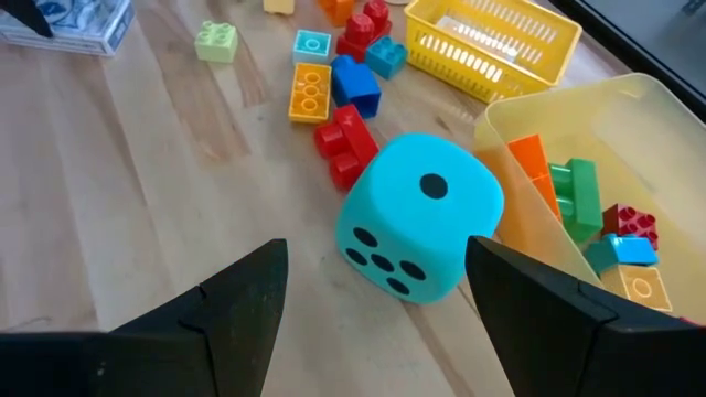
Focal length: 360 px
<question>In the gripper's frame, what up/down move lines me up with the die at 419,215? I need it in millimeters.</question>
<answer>21 down</answer>
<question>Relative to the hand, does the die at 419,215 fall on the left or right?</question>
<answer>right</answer>
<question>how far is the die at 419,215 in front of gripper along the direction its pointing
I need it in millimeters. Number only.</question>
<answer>83</answer>
